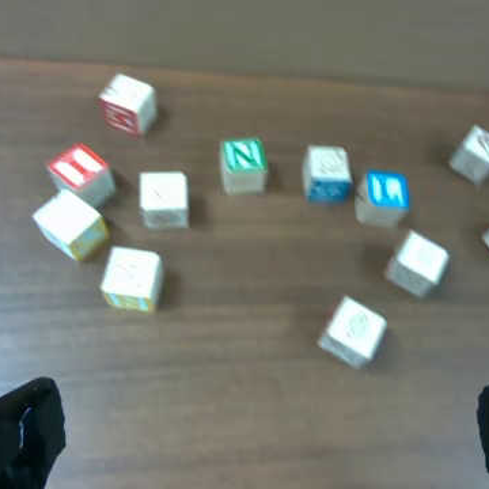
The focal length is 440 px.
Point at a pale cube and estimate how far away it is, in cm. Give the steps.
Location: (353, 333)
Edge pixels: (339, 359), (368, 308)
Apparent size = sqrt((368 - 339)**2 + (359 - 308)**2) = 59 px
True size ~ 4.0 cm
Distance from the camera = focal length * true size / apparent size = 440 * 4.0 / 59 = 29.8 cm
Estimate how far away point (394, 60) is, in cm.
42.2
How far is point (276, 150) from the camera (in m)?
0.38
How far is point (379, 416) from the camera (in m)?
0.29
